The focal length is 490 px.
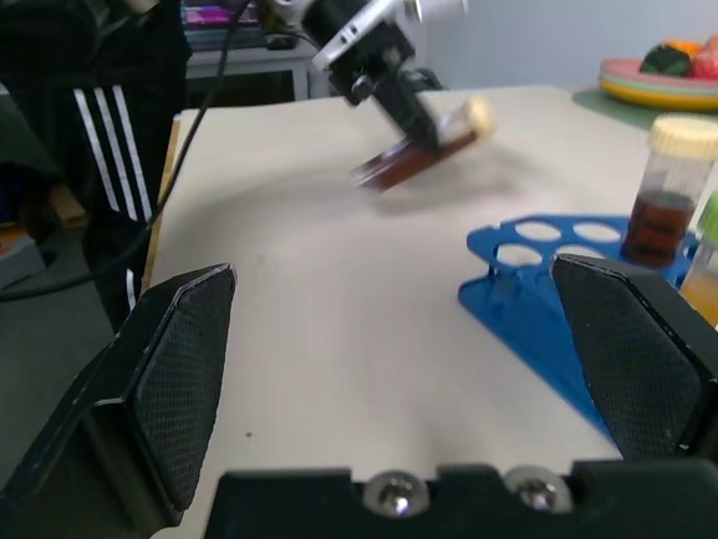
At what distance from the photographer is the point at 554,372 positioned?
0.825ft

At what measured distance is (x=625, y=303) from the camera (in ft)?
0.253

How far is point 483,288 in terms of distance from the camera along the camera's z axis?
1.009 feet

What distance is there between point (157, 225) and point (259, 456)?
0.272 metres

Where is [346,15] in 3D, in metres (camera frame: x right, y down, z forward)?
(-0.008, -0.176, 0.336)

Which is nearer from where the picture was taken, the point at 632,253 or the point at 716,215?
the point at 716,215

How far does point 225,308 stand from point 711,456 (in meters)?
0.082

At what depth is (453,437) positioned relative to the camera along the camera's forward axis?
0.228 m

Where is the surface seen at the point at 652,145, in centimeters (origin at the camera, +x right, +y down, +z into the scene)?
(15.0, -6.4, 24.8)

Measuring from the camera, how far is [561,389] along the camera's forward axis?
24.7cm

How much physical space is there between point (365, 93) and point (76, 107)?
2.449ft

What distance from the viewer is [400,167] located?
1.273 feet

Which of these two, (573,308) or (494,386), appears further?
(494,386)

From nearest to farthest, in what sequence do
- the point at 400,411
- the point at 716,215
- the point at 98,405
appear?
the point at 98,405 → the point at 716,215 → the point at 400,411

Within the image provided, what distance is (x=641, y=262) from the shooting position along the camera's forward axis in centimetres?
27.0

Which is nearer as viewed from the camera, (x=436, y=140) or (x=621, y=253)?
(x=621, y=253)

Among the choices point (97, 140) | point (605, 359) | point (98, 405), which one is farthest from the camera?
point (97, 140)

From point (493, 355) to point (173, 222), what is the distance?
0.930ft

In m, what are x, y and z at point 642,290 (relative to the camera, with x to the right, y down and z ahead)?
(0.044, 0.003, 0.076)

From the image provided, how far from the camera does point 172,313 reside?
7.3 centimetres

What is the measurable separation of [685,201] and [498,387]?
13.4 centimetres

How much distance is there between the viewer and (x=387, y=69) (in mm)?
347
